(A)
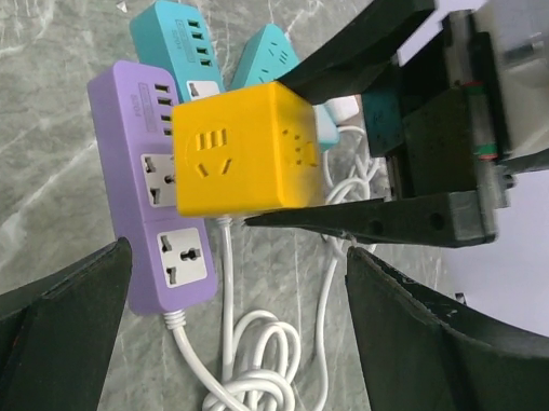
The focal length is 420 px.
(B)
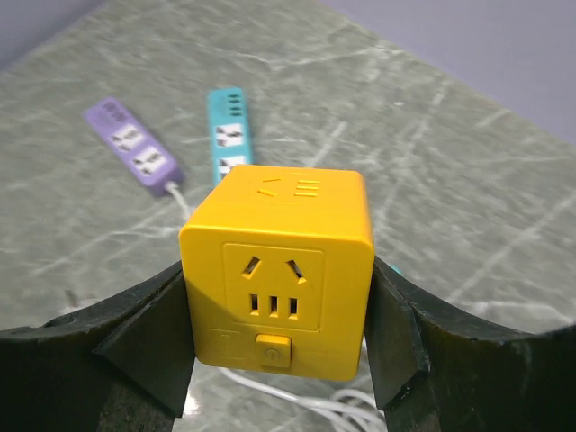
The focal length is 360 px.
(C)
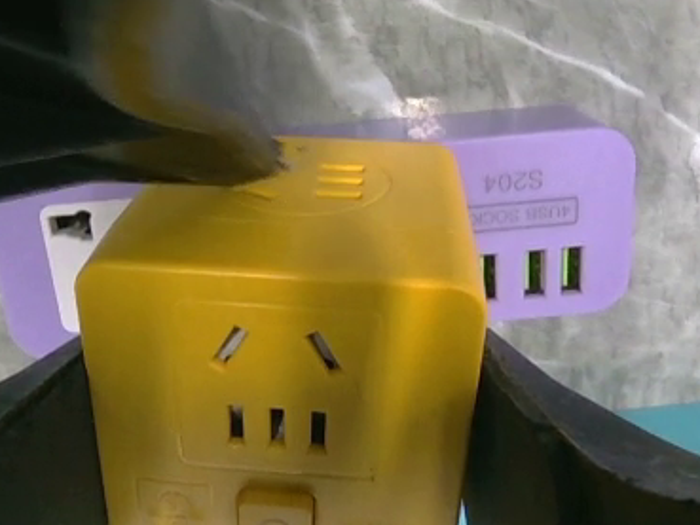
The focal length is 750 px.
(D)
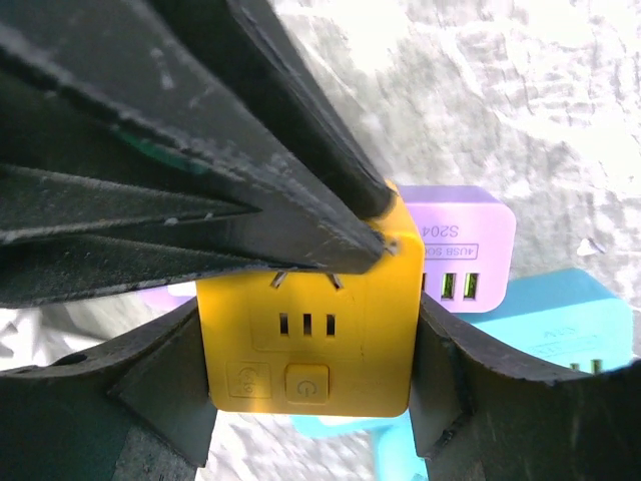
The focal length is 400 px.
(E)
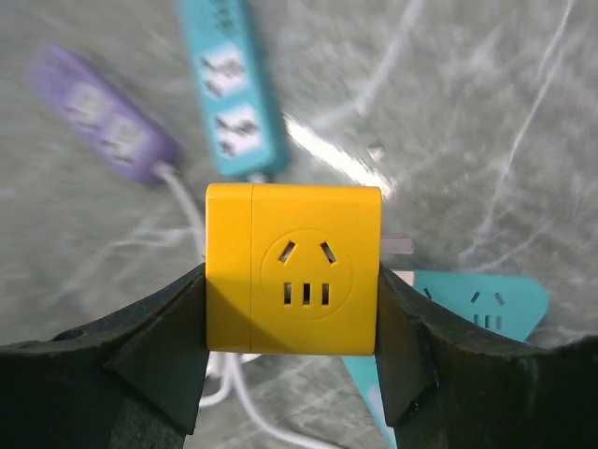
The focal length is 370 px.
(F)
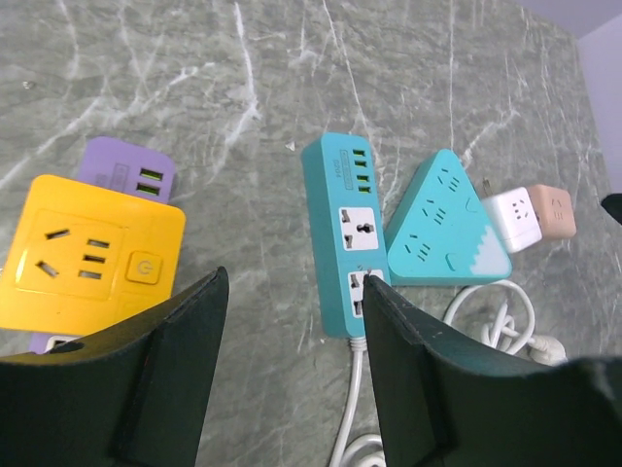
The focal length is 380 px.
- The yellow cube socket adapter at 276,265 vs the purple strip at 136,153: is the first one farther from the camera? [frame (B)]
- No
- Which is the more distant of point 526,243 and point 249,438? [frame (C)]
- Point 526,243
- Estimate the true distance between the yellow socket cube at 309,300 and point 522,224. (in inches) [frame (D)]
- 5.1 inches
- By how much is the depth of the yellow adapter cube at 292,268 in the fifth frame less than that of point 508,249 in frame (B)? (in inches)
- 11.8 inches
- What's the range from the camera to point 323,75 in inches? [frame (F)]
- 13.7 inches
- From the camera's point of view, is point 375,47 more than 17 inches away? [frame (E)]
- No
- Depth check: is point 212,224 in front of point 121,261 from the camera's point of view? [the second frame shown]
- Yes
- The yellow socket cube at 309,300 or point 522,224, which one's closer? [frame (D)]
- The yellow socket cube at 309,300
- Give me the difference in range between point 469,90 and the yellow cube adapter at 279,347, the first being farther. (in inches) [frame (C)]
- 3.8 inches
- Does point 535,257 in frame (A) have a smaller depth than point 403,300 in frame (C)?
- No
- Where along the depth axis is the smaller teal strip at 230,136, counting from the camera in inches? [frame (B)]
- 17.9 inches
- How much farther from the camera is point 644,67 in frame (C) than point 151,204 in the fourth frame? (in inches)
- 5.6 inches
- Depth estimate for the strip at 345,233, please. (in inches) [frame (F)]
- 11.3 inches
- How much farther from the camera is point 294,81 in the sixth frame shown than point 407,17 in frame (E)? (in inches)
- 2.2 inches
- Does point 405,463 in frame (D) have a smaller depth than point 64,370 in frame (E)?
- No
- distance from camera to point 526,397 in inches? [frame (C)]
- 3.9 inches
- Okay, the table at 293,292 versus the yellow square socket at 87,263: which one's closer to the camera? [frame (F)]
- The yellow square socket
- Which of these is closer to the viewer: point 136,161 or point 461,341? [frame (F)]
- Point 461,341
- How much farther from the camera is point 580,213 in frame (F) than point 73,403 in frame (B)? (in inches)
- 19.2 inches
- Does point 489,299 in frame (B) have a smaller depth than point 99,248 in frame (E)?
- No
